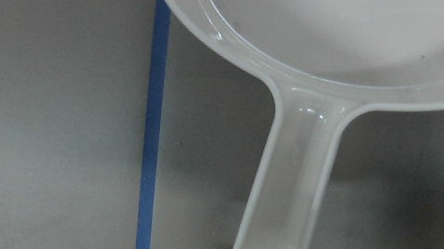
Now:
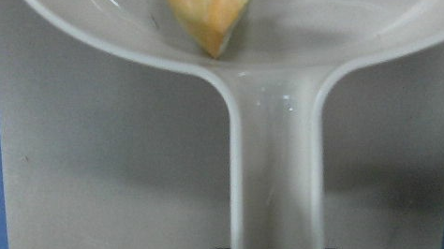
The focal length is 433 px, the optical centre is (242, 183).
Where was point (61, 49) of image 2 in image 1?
[220, 58]
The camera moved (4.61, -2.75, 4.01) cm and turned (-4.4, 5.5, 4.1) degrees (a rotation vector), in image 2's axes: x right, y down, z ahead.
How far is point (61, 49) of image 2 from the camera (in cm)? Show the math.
Same point in image 1: (220, 58)
Lens distortion: small
Corrected for the turn = (220, 58) rotated by (4.4, -5.5, -4.1) degrees = (166, 23)
Parallax in x = 166 − 61 = 105 px
Pixels from centre = 166 − 242 = -76 px
Depth = (focal length × move right − pixels from centre × move ahead) / parallax = (433 × 4.61 − (-76) × 4.01) / 105 = (1996.13 − (-304.76)) / 105 = 2300.89 / 105 = 21.9 cm
